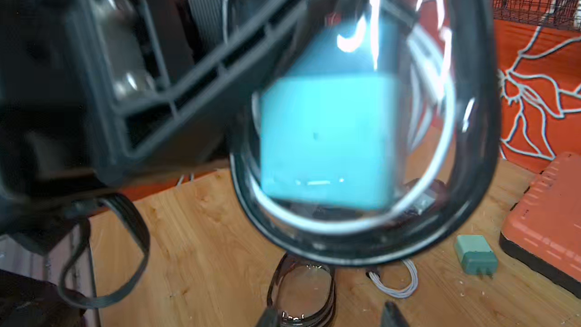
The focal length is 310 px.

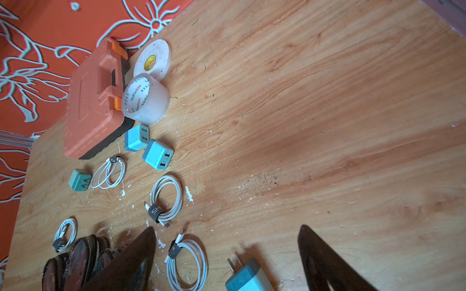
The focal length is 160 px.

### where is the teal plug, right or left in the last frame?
left

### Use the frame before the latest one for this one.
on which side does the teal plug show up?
right

